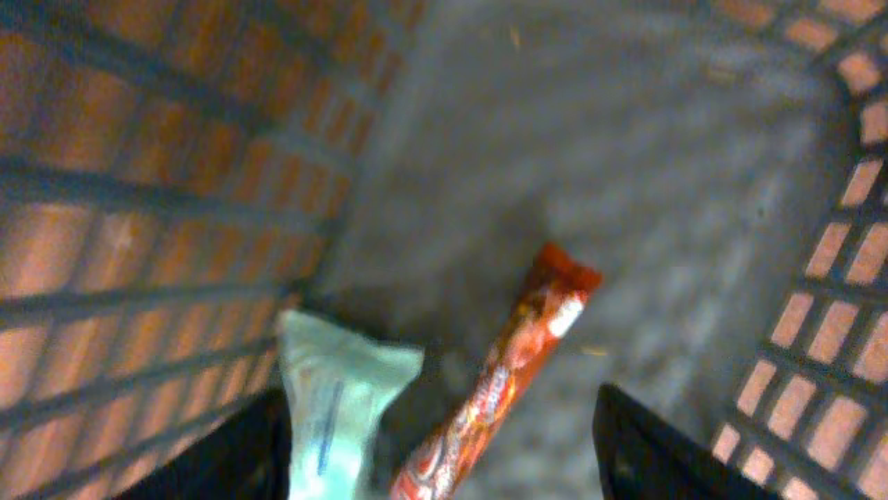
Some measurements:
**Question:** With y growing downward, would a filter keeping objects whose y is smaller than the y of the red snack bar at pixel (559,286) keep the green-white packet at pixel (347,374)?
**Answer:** No

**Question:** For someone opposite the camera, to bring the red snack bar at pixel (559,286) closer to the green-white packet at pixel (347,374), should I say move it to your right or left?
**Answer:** Right

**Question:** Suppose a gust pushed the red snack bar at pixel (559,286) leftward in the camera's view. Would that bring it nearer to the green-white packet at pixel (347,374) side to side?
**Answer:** Yes

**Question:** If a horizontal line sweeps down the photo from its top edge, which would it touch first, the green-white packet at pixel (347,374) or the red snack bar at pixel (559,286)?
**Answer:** The red snack bar

